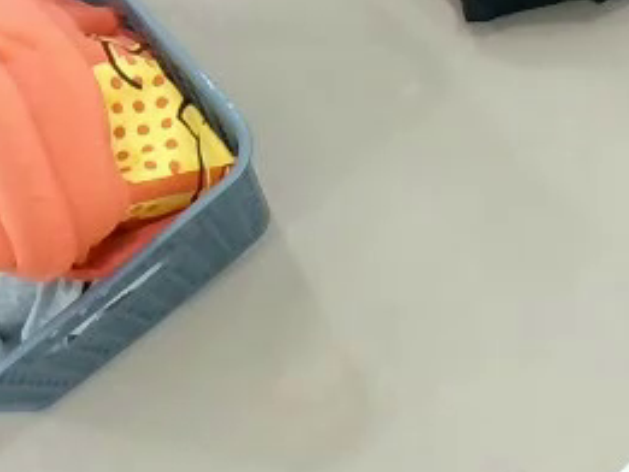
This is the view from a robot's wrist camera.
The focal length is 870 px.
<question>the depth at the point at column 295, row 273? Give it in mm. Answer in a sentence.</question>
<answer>The point at column 295, row 273 appears at a camera distance of 516 millimetres.</answer>
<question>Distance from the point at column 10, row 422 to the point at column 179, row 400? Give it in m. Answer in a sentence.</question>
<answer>The distance separating the point at column 179, row 400 and the point at column 10, row 422 is roughly 0.111 metres.</answer>
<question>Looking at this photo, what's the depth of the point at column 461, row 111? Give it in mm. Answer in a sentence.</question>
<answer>From where the picture was taken, the point at column 461, row 111 is about 527 millimetres away.</answer>
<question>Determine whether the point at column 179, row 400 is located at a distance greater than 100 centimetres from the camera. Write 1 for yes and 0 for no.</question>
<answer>0</answer>
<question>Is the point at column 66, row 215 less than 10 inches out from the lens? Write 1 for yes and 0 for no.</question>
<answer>0</answer>
